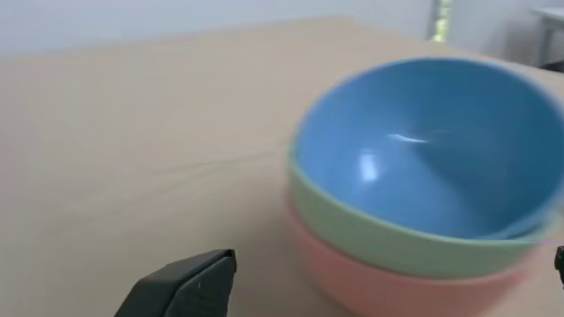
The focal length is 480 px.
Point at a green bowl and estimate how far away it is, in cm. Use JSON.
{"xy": [376, 236], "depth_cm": 18.9}
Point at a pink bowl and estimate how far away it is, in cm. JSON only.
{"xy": [388, 293], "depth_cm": 20.5}
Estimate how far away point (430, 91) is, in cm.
27.5
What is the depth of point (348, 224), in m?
0.19
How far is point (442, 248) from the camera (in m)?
0.18
